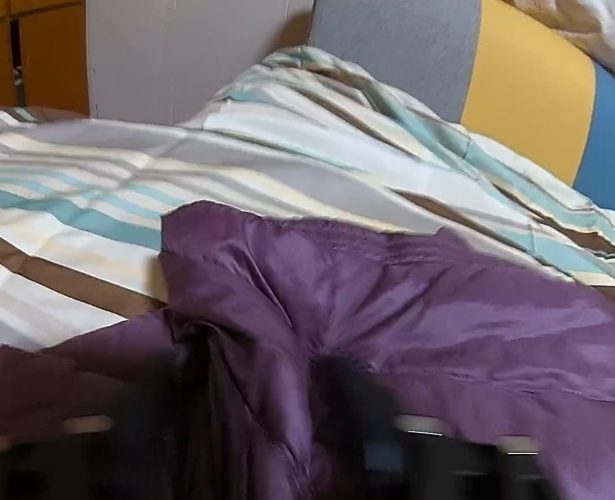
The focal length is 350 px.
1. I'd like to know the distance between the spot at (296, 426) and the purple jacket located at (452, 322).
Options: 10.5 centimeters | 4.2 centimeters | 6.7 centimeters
10.5 centimeters
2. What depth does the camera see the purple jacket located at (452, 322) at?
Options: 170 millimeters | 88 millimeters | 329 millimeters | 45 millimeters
170 millimeters
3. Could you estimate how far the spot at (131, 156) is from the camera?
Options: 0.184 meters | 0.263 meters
0.263 meters
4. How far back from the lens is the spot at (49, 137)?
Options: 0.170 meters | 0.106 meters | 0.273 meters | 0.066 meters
0.273 meters
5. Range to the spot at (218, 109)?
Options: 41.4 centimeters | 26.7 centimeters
41.4 centimeters
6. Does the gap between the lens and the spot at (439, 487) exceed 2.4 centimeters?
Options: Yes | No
Yes
